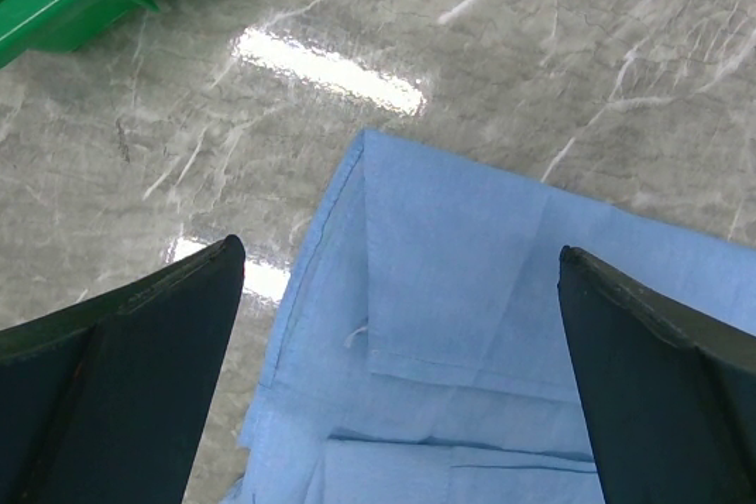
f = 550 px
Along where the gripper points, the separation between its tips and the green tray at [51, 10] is 7 centimeters.
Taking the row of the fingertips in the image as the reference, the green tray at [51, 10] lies above it.
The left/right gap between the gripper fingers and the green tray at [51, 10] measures 11 centimeters left.
